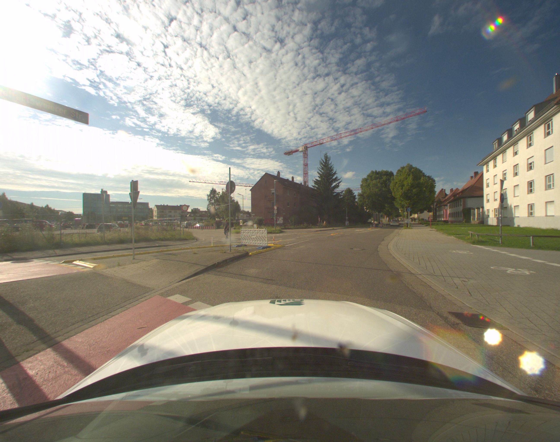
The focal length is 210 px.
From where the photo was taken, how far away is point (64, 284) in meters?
5.15

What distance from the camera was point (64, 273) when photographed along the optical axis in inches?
246

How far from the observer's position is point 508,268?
6.43m

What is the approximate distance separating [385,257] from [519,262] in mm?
4154

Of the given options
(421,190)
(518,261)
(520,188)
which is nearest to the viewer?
(518,261)

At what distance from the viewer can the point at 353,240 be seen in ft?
54.0

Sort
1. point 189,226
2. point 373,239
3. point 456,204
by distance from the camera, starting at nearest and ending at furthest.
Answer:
point 373,239 < point 189,226 < point 456,204

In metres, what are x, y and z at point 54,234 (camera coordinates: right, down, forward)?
(-13.73, 0.88, 12.51)

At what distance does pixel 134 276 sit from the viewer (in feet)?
19.1

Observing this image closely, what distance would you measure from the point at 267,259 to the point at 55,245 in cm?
1304

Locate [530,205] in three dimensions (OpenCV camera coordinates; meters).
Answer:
(29.42, -1.70, 25.01)

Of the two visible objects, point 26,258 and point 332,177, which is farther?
point 332,177

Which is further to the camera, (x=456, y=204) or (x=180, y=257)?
(x=456, y=204)

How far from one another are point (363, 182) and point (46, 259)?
247 feet

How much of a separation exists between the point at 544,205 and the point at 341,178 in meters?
35.2

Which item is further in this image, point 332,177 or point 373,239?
point 332,177

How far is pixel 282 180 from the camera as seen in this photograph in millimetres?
53973

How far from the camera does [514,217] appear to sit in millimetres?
28598

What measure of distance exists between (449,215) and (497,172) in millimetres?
50502

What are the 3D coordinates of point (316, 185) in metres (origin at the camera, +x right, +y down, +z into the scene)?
(8.23, -8.63, 53.09)

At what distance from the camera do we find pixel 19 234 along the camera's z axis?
11863mm

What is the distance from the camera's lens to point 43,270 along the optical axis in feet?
22.2

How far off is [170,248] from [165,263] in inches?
249
